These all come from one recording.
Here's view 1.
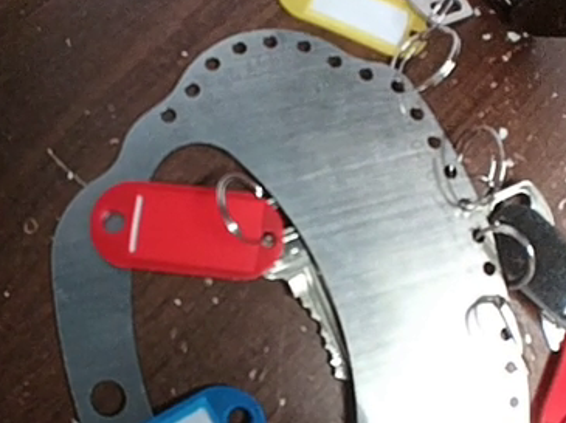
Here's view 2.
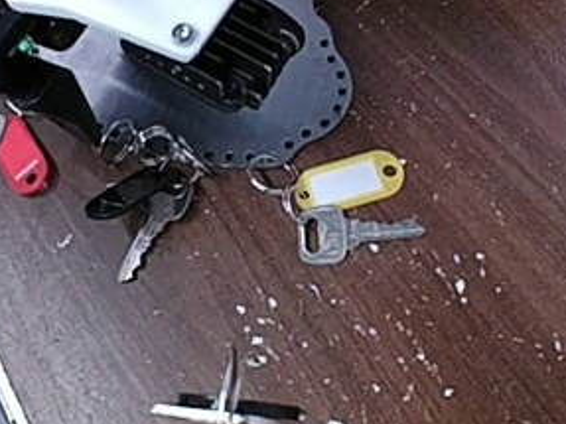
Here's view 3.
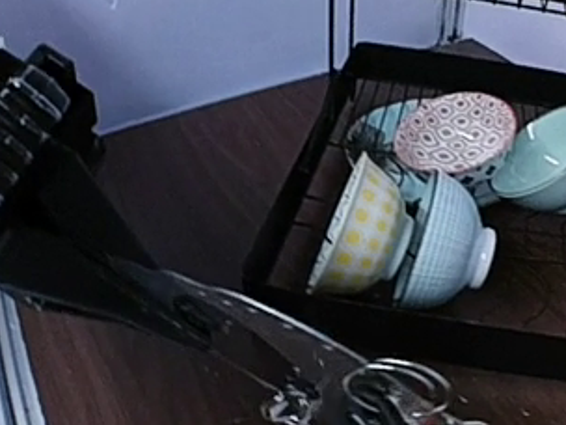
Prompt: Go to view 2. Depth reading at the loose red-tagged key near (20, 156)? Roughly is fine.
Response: 305 millimetres.

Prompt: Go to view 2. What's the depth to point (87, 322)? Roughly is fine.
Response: 280 millimetres.

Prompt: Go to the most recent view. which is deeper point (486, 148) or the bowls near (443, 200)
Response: Point (486, 148).

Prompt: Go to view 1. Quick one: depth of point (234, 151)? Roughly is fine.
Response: 136 millimetres.

